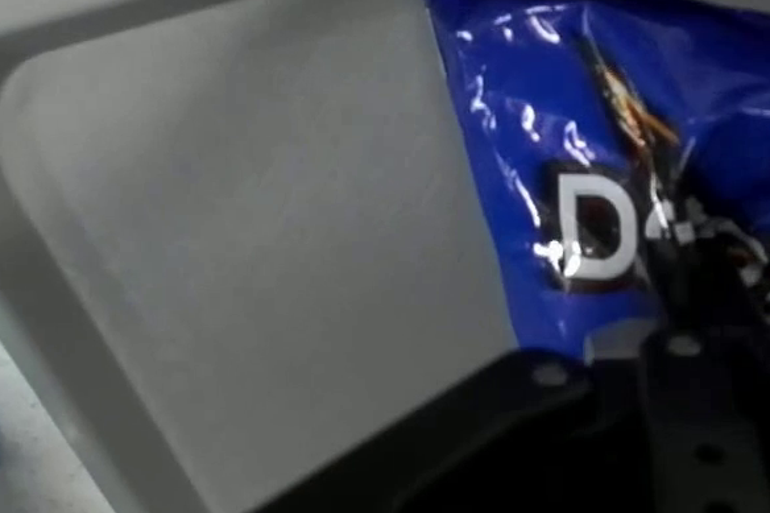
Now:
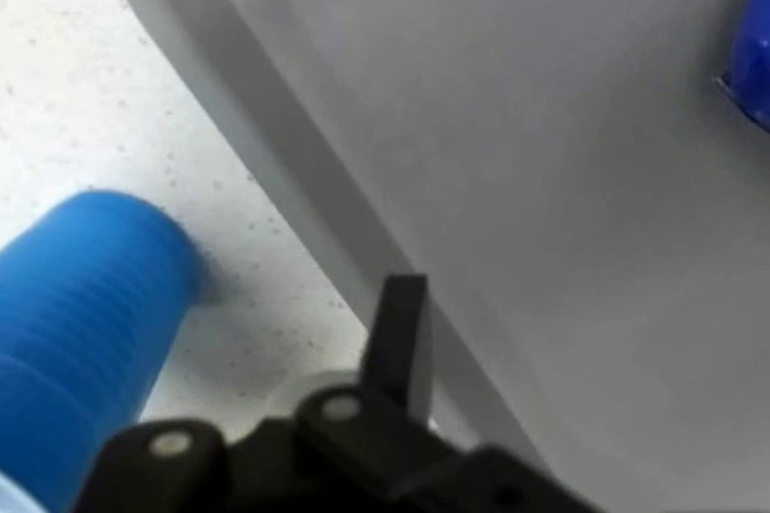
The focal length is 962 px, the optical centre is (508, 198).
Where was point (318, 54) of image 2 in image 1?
[107, 276]
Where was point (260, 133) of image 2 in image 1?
[35, 343]
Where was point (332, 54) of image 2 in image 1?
[121, 279]
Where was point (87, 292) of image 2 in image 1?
out of view
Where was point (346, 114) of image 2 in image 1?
[130, 332]
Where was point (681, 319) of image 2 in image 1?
out of view
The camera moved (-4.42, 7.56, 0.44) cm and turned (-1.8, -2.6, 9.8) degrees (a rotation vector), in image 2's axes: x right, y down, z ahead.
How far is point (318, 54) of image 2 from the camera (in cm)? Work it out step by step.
Same point in image 1: (107, 276)
Lens distortion: small
Corrected for the turn = (107, 276) rotated by (1.8, 2.6, -9.8) degrees = (174, 307)
Shift in y = 307 - 54 = 253 px
Pixels from centre = 307 - 198 = 109 px
Depth = (focal length * move down - pixels from centre * move ahead) / shift = (962 * 7.56 - 109 * 0.44) / 253 = (7272.72 - 47.96) / 253 = 7224.76 / 253 = 28.6 cm
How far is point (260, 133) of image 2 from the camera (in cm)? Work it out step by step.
Same point in image 1: (35, 343)
Lens distortion: small
Corrected for the turn = (35, 343) rotated by (1.8, 2.6, -9.8) degrees = (118, 382)
Shift in y = 382 - 133 = 249 px
Pixels from centre = 382 - 198 = 184 px
Depth = (focal length * move down - pixels from centre * move ahead) / shift = (962 * 7.56 - 184 * 0.44) / 249 = (7272.72 - 80.96) / 249 = 7191.76 / 249 = 28.9 cm
